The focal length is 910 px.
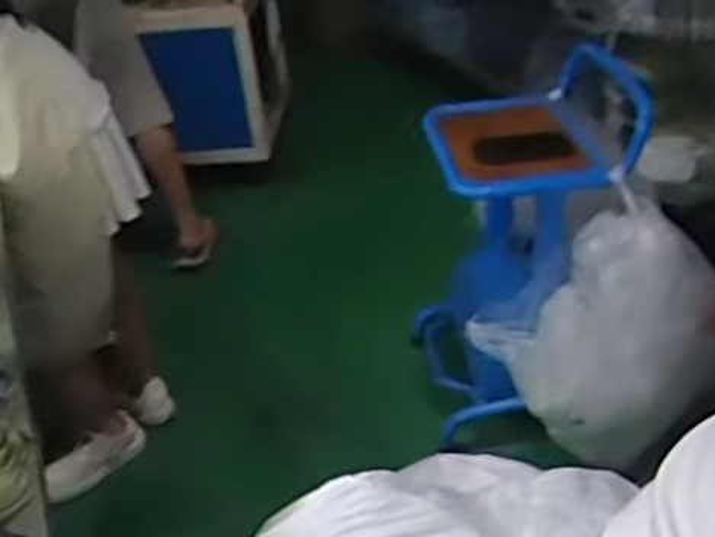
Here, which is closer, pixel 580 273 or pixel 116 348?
pixel 580 273

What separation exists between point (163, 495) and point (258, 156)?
1.218m

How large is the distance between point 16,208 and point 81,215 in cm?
13.5

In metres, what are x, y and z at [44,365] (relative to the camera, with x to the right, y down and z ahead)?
(-0.533, 0.165, 1.575)

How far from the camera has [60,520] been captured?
1653 mm

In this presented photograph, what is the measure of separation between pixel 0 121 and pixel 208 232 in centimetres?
96.8

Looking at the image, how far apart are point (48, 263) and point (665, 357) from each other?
1.007 meters

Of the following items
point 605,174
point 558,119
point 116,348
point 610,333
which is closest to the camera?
point 610,333

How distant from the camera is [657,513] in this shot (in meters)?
0.305

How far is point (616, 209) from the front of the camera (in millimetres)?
1526

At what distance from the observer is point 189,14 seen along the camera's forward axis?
2597 millimetres

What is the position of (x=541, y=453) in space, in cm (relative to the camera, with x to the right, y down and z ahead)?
(35.5, 35.6, 174.9)

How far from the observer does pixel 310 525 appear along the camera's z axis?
3.070ft

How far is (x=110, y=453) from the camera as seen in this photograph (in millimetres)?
1772

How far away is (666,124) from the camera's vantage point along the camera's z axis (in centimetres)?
217.5

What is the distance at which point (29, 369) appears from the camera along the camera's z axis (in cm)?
156.4

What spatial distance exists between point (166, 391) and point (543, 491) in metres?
1.114

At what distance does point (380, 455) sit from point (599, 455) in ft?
2.338

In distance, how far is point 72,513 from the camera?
5.514 ft

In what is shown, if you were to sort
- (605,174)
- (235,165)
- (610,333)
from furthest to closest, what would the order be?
(235,165), (605,174), (610,333)

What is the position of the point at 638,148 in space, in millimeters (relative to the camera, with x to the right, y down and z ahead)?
(436, -186, 1412)

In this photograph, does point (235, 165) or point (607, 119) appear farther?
point (235, 165)

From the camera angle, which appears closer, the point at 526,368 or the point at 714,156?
the point at 526,368
